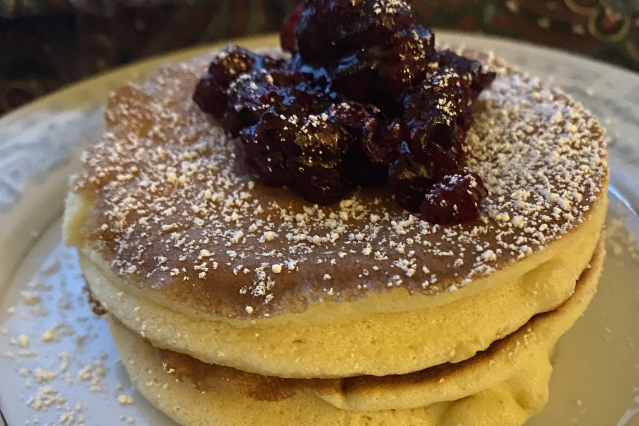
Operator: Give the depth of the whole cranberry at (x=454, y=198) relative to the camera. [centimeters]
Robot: 16.8
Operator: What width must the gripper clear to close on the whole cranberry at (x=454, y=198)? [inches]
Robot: 0.4
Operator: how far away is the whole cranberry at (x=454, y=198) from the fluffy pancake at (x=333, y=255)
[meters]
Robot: 0.027
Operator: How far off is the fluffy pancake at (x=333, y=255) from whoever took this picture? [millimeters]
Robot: 167
